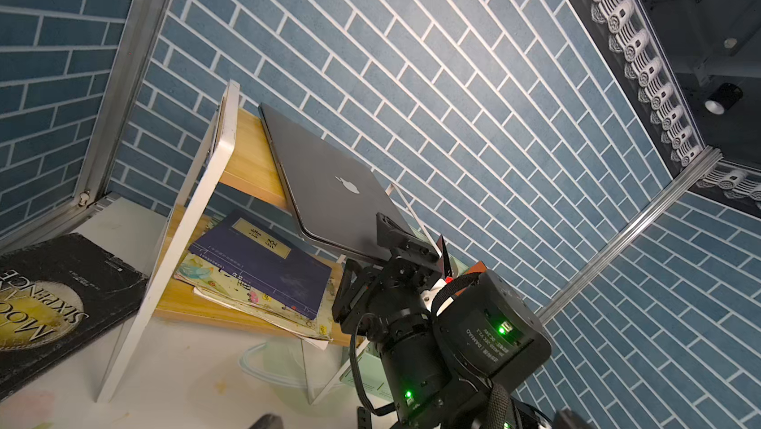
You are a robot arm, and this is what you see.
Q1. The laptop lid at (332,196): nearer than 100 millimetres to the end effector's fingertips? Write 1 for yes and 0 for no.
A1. 0

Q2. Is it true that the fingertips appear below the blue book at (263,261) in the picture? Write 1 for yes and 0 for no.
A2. 1.

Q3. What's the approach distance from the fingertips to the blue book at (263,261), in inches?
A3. About 13 inches, forward only.

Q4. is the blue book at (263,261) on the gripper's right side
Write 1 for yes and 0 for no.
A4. 0

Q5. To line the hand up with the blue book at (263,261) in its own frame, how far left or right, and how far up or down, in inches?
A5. It's 9 inches left and 5 inches down.

